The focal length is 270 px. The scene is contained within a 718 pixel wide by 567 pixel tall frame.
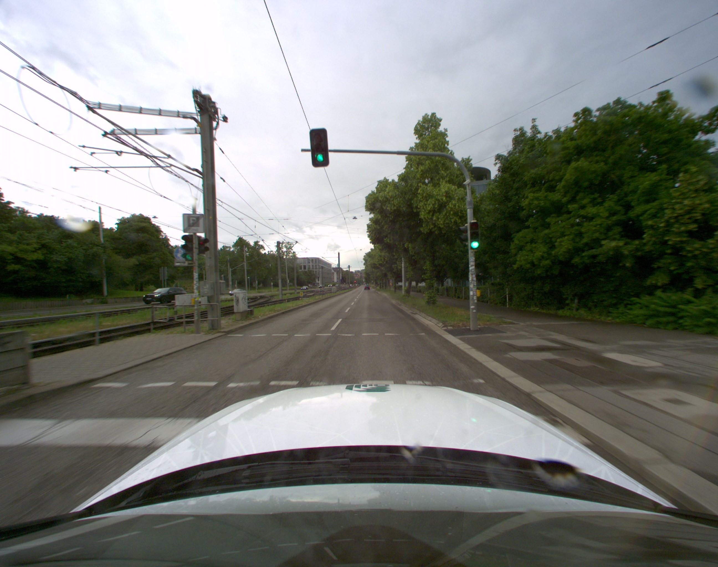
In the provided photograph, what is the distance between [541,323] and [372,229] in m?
11.0

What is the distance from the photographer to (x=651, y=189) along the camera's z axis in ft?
26.8

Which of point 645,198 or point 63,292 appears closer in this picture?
point 645,198

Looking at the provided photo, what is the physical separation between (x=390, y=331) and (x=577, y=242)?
7.25 m

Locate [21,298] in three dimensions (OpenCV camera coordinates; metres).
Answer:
(-29.58, 1.43, 23.17)

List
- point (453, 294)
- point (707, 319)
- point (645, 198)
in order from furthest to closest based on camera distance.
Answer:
point (453, 294)
point (645, 198)
point (707, 319)

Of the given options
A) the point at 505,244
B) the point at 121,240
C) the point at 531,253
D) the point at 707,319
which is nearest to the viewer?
the point at 707,319

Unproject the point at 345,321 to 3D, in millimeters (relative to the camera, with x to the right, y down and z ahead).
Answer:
(-783, 1624, 11305)

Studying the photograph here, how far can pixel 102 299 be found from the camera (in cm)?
2883

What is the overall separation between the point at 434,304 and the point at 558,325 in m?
8.15

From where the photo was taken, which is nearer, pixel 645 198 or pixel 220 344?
pixel 220 344

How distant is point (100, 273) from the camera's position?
3077 centimetres

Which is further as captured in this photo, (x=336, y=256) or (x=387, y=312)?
(x=336, y=256)

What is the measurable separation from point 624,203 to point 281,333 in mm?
12110

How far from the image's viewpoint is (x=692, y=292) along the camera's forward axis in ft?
24.0

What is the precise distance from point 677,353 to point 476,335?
3592 mm

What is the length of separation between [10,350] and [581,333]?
11.1 meters

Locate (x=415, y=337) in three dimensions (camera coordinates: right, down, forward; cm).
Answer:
(149, 157, 772)

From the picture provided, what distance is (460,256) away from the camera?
78.0 feet

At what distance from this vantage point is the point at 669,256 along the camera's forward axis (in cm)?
831

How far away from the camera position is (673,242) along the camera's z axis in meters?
7.28

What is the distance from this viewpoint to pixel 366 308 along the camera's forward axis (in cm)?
1746

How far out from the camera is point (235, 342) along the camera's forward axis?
7337mm
